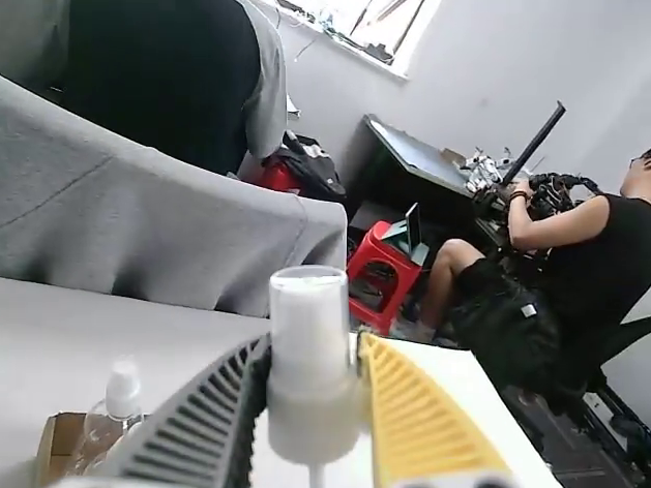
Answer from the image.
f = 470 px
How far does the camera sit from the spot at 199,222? 54 centimeters
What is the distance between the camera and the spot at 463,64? 249 centimeters
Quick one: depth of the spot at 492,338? 141 centimeters
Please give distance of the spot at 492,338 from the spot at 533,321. 13 centimeters
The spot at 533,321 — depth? 135 centimeters
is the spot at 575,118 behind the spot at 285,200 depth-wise Yes
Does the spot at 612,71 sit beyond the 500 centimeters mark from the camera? No
